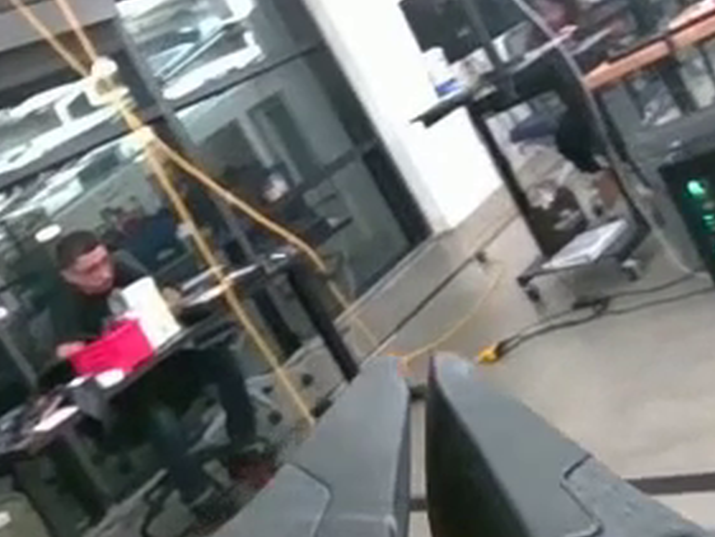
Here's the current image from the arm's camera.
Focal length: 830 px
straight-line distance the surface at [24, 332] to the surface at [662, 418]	8.8 ft.
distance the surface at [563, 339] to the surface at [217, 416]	5.1 ft.
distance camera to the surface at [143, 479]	12.0 ft.
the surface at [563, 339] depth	11.4 ft.
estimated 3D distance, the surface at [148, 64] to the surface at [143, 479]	7.1 ft.
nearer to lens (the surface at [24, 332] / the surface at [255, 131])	The surface at [24, 332].
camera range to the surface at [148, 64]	14.3 ft.
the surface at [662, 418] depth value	8.2 ft.
